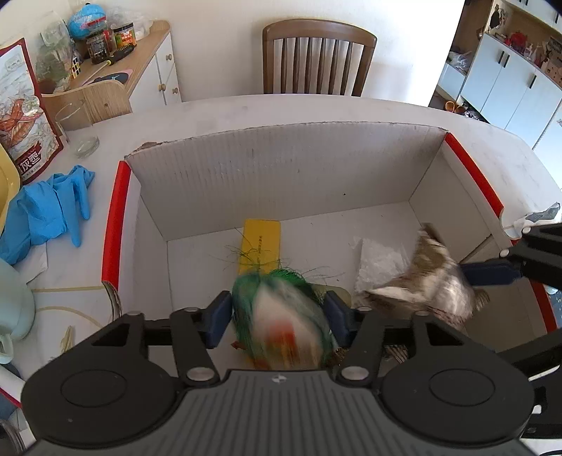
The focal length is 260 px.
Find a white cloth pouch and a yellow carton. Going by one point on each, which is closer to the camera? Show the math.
White cloth pouch: pixel (285, 327), depth ≈ 12.1 cm
Yellow carton: pixel (262, 242), depth ≈ 21.2 cm
Comparison: 12.1 < 21.2
Answer: white cloth pouch
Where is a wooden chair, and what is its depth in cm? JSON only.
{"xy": [319, 28], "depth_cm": 74.1}
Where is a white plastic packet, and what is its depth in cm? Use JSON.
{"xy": [380, 260], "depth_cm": 24.5}
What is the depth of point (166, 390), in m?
0.050
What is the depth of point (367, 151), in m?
0.209
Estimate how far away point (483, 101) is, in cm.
168.6
